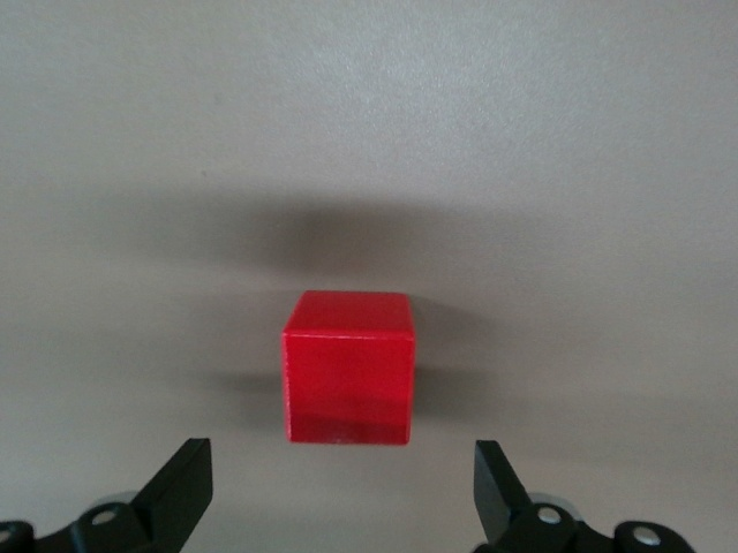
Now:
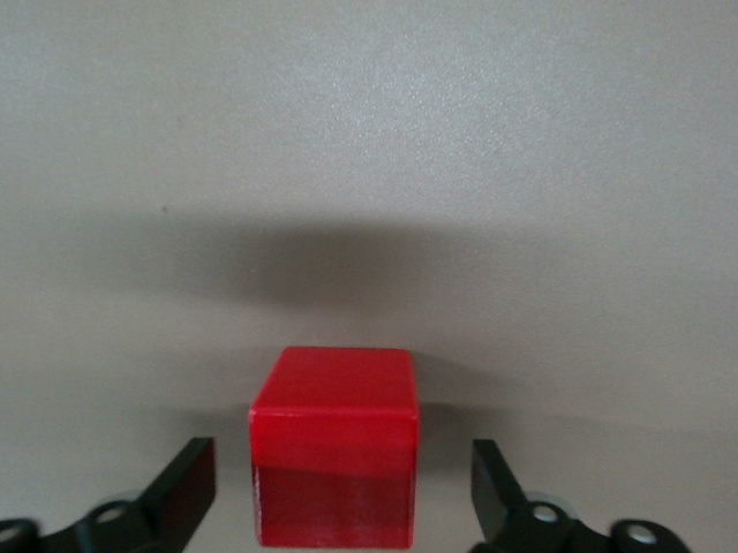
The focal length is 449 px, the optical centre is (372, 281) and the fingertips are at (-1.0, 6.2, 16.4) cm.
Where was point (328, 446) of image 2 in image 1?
[344, 361]
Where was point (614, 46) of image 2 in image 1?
[584, 38]
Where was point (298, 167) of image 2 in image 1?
[316, 138]
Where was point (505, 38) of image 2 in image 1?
[492, 29]
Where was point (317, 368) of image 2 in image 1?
[334, 305]
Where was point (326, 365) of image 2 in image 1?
[341, 304]
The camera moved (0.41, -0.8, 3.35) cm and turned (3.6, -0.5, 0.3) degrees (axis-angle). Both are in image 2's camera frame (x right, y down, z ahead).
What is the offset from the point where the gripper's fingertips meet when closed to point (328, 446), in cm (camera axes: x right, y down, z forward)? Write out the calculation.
Match in image 1: (344, 361)
Lens distortion: small
Corrected for the turn = (344, 361) rotated by (-3.6, 0.5, -0.3) degrees = (348, 391)
Disparity in y = 391 - 446 = -55 px
Pixels from centre = 391 - 281 = 110 px
Depth = (focal length × move down - pixels from centre × move ahead) / disparity = (449 × (-0.8) - 110 × 3.35) / (-55) = (-359.2 - 368.5) / (-55) = -727.7 / (-55) = 13.2 cm
Right of the camera = (x - centre x) × depth / focal length = (328 - 372) × 13.2 / 449 = -1.3 cm
Down from the camera = (y - centre y) × depth / focal length = (446 - 281) × 13.2 / 449 = 4.9 cm
From the fingertips = (right, down, depth) - fingertips = (-1.3, 4.9, 13.2) - (-1.0, 6.2, 16.4) = (-0.3, -1.3, -3.2) cm
Between the fingers? maybe
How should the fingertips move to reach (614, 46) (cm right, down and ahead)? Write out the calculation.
Match in image 1: (584, 38)
Lens distortion: small
Corrected for the turn = (584, 38) rotated by (-3.6, 0.5, -0.3) degrees = (581, 71)
Disparity in x = 581 - 614 = -33 px
Pixels from centre = 581 - 372 = 209 px
Depth = (focal length × move right - pixels from centre × move ahead) / disparity = (449 × 0.41 - 209 × 3.35) / (-33) = (184.09 - 700.15) / (-33) = -516.06 / (-33) = 15.6 cm
Right of the camera ≈ 8.5 cm
Down from the camera ≈ -8.3 cm
From the fingertips = (right, down, depth) - fingertips = (8.5, -8.3, 15.6) - (-1.0, 6.2, 16.4) = (9.5, -14.5, -0.8) cm
Between the fingers? no
